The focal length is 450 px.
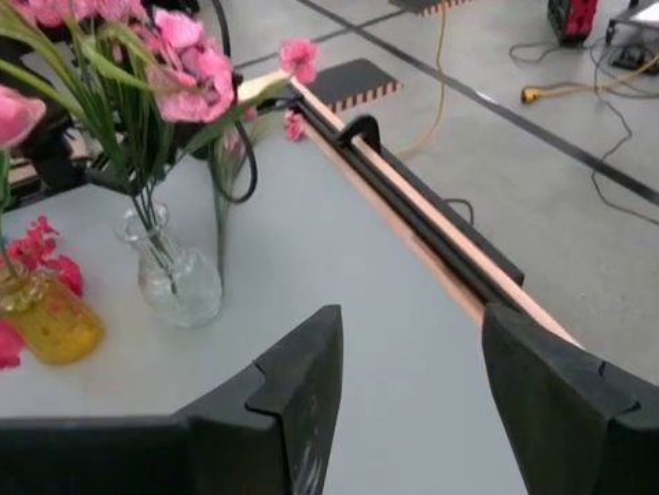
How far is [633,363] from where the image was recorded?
3.959 ft

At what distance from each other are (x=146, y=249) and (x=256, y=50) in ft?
10.034

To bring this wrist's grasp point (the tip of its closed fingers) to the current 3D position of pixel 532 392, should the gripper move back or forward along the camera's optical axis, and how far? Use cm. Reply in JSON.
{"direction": "back", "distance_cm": 3.2}

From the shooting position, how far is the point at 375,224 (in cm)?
54.0

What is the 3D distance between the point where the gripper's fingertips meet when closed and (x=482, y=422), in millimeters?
298

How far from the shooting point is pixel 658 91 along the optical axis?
6.924ft

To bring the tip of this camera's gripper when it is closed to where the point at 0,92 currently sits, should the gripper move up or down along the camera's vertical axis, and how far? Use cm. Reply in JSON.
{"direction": "up", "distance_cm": 10.4}

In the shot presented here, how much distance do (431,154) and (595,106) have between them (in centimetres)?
89.8

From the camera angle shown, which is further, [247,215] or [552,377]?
[247,215]

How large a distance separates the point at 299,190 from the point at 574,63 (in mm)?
2498

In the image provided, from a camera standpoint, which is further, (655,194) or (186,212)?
(655,194)

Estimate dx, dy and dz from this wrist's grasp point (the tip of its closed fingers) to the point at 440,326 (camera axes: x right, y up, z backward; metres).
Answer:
(0.088, -0.058, -0.320)

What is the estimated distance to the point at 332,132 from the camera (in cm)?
66.8

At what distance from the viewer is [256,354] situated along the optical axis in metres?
0.443

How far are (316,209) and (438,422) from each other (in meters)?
0.306

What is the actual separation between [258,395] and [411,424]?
339 millimetres

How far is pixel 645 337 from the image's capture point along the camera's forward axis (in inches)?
49.26

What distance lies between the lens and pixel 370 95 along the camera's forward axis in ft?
8.120

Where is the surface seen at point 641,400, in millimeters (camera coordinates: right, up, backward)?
(43, -21, -57)

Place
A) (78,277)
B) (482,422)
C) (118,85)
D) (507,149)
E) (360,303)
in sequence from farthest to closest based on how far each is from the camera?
1. (507,149)
2. (78,277)
3. (360,303)
4. (482,422)
5. (118,85)

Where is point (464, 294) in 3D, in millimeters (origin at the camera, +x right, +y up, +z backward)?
(140, -49, -447)

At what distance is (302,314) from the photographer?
46.6 centimetres

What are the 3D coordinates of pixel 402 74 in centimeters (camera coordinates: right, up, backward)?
(43.8, 101.8, -259.9)

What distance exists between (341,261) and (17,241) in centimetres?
35.1

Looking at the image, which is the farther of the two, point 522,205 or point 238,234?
point 522,205

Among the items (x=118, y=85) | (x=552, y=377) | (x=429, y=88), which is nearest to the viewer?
(x=552, y=377)

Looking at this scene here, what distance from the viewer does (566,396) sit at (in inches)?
2.53
